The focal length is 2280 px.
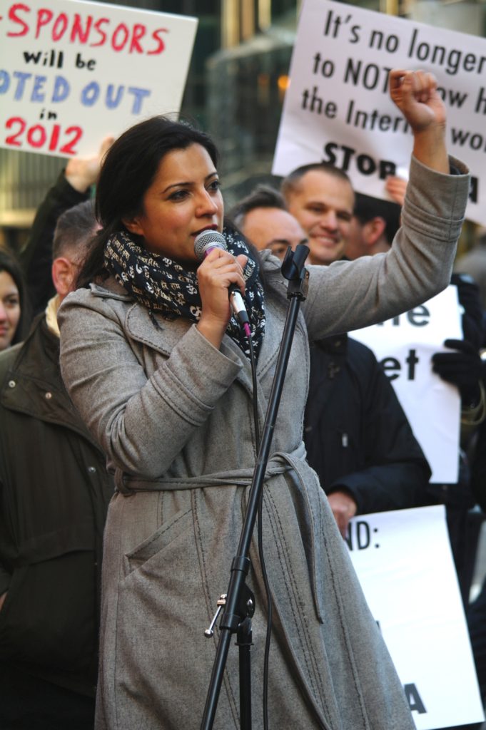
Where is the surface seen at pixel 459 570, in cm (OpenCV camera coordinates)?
(89, 84, 937)

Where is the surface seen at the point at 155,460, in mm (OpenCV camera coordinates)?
(-187, 204, 4895)

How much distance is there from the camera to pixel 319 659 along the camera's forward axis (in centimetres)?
505

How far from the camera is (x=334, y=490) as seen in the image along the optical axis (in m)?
7.76

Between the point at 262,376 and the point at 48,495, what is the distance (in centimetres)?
207

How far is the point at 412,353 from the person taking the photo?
347 inches

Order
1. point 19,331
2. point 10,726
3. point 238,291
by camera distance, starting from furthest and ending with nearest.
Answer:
point 19,331 > point 10,726 > point 238,291

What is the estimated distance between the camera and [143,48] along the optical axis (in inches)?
379

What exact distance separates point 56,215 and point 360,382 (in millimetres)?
1987

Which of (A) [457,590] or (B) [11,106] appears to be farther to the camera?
(B) [11,106]

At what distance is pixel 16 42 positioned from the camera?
952 centimetres

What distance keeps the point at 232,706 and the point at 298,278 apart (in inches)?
37.4

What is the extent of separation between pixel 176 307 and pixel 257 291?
24cm

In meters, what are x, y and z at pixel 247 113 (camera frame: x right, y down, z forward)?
(0.11, -5.39, 48.87)

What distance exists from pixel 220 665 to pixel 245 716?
0.26 metres

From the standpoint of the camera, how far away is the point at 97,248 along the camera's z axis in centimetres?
570

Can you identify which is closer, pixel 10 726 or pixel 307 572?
pixel 307 572

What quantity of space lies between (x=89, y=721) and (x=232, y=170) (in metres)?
42.4

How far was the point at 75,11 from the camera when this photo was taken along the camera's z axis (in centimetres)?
948

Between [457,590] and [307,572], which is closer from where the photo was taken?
[307,572]

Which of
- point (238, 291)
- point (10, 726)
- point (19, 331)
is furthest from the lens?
point (19, 331)

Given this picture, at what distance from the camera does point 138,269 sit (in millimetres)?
5297

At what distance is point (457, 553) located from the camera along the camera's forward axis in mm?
9375
